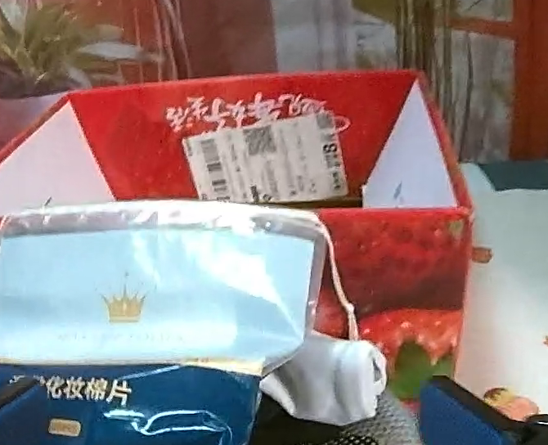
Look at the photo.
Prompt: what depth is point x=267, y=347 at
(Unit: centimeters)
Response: 25.0 cm

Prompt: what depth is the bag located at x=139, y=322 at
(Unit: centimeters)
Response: 27.1 cm

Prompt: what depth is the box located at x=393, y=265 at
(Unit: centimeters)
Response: 30.7 cm

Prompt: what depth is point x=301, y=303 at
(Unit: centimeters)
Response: 26.4 cm

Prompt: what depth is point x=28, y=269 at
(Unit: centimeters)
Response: 29.5 cm

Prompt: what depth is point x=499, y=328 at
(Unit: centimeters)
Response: 40.3 cm

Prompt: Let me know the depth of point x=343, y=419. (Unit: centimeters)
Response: 30.1 cm

